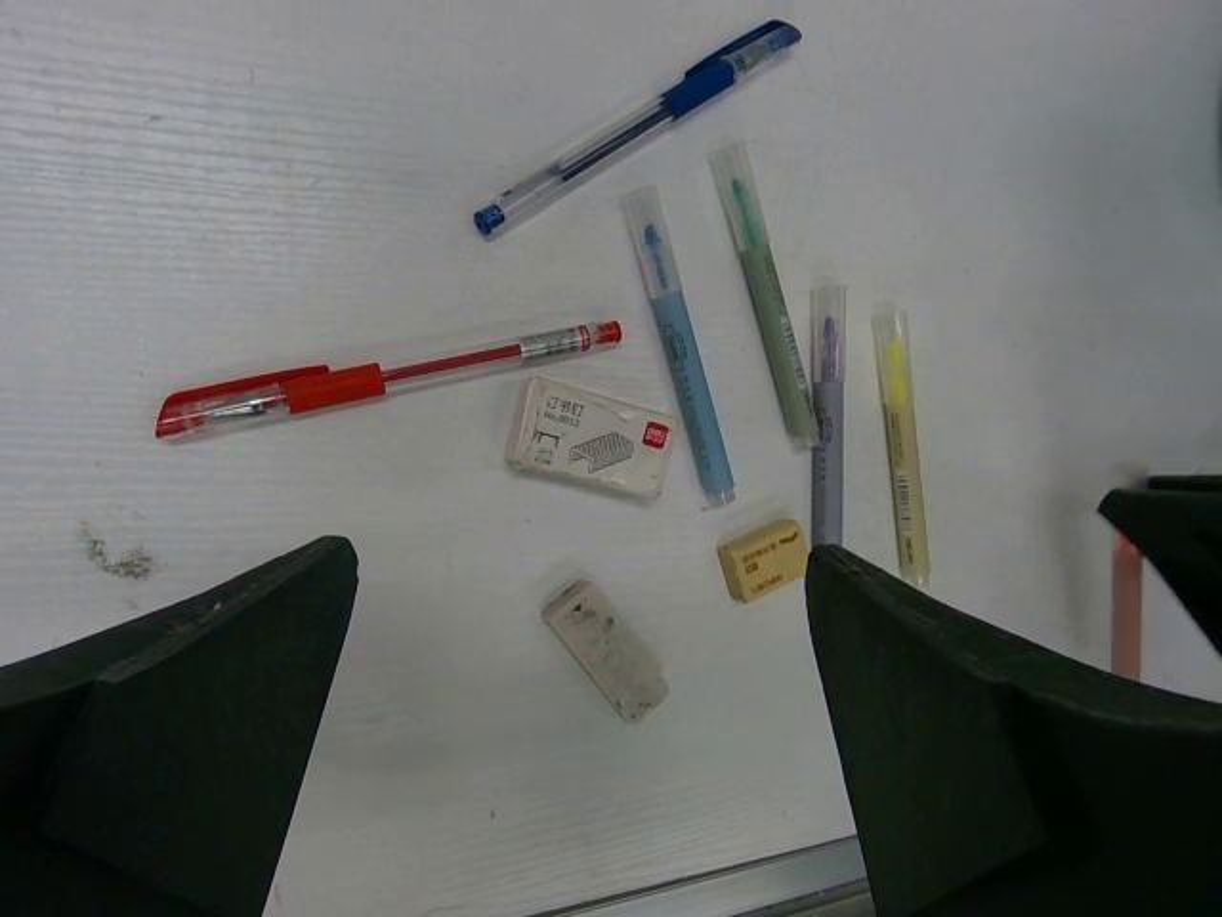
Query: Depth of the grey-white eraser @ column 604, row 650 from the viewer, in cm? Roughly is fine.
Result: 27cm
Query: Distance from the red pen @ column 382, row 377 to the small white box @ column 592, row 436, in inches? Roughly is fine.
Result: 3in
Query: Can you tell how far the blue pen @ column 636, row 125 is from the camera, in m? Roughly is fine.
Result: 0.26m
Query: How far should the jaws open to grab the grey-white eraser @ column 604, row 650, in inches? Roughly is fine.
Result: 1in
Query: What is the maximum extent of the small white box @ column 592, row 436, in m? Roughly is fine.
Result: 0.06m
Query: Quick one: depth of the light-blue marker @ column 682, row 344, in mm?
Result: 271mm
